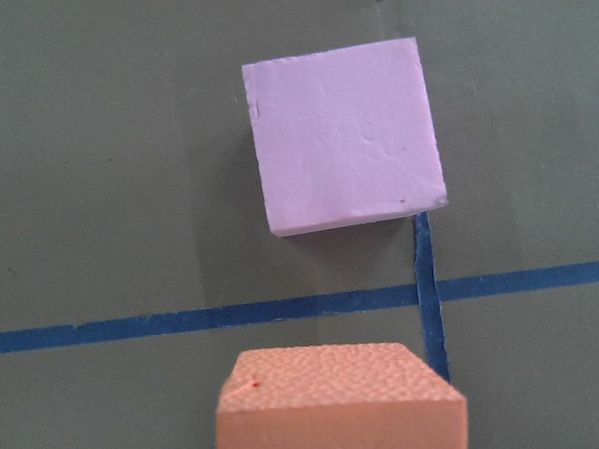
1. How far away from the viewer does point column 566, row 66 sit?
8.4 inches
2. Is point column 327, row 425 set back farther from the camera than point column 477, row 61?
no
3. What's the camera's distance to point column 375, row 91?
6.0 inches
